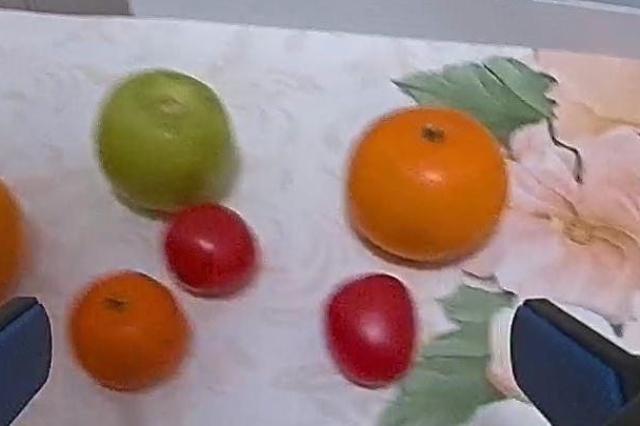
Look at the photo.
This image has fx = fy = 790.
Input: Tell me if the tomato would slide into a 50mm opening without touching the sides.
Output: Yes
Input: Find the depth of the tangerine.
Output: 233mm
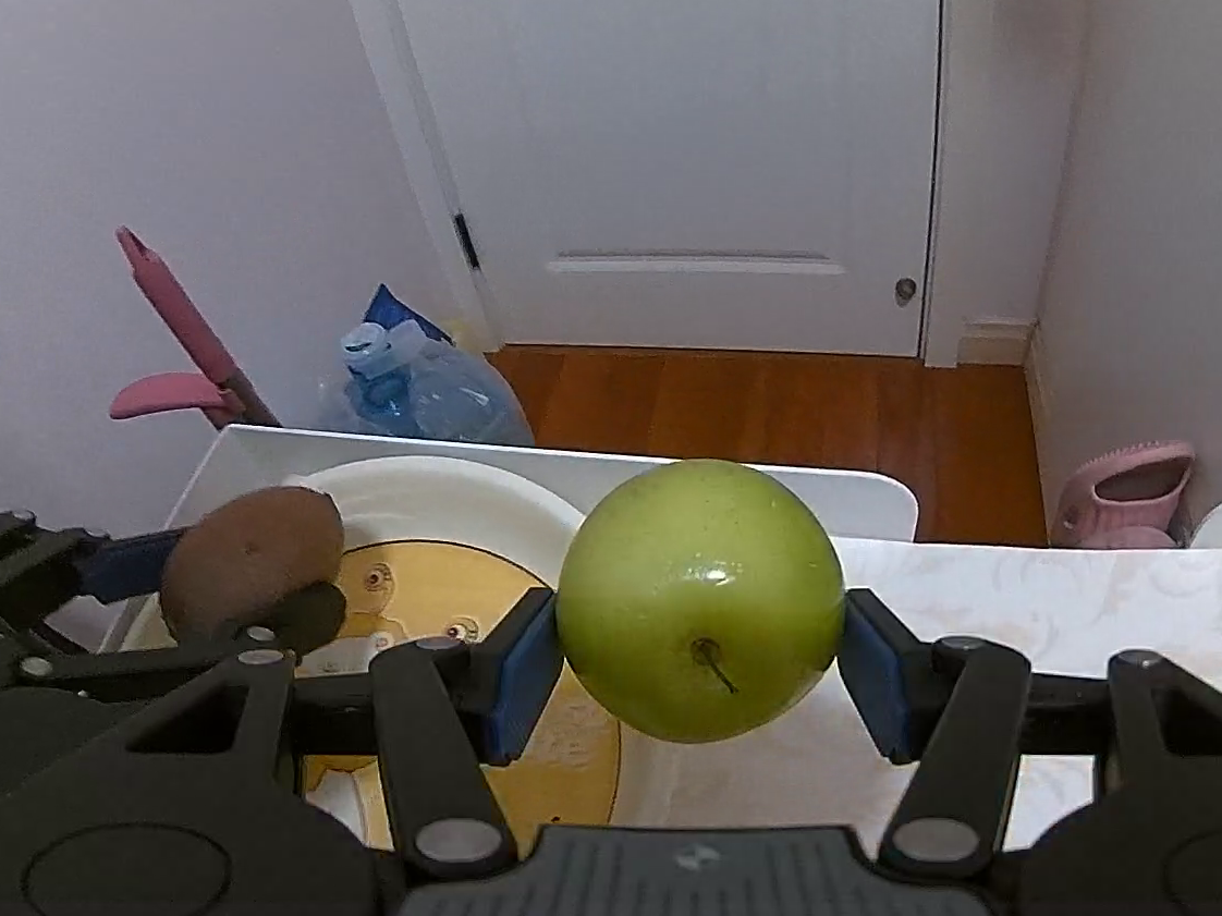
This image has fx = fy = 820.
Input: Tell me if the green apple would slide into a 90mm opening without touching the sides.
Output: Yes
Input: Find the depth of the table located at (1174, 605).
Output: 239mm
